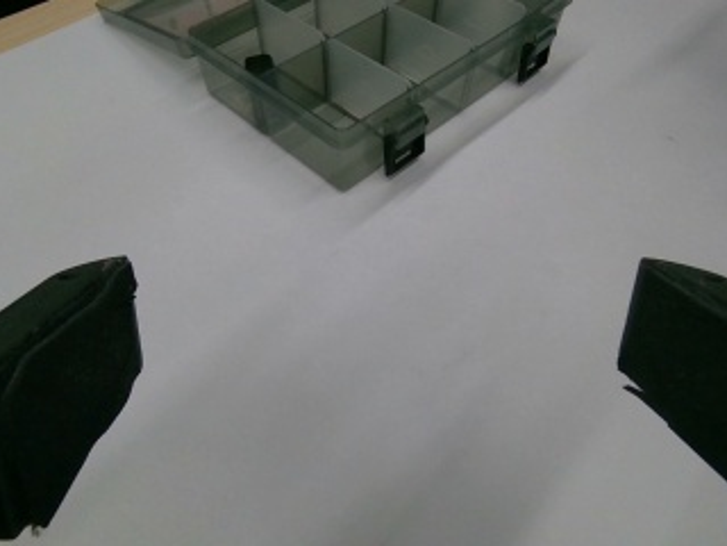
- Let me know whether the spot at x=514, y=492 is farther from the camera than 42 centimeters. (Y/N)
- N
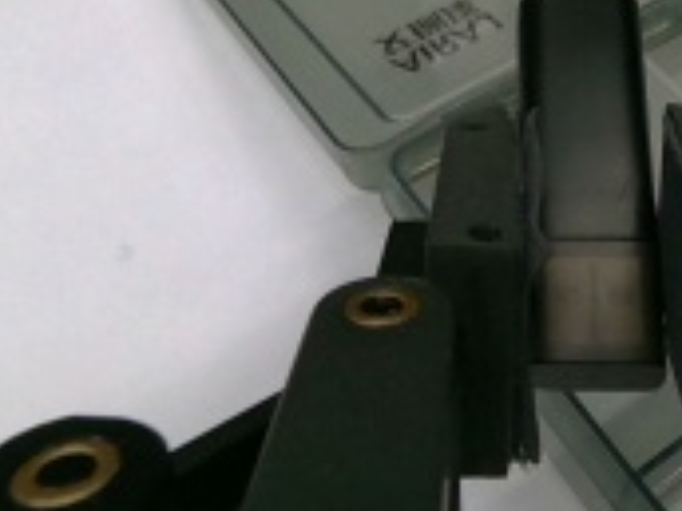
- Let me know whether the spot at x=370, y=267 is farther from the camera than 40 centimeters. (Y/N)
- N
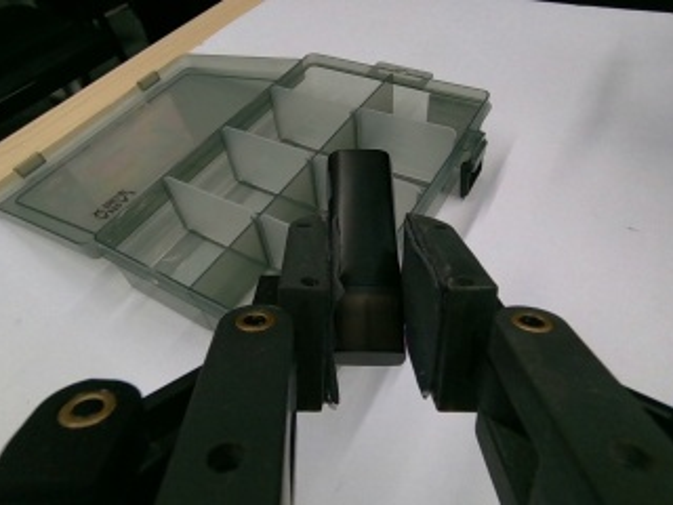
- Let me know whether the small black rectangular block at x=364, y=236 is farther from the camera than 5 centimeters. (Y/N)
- Y
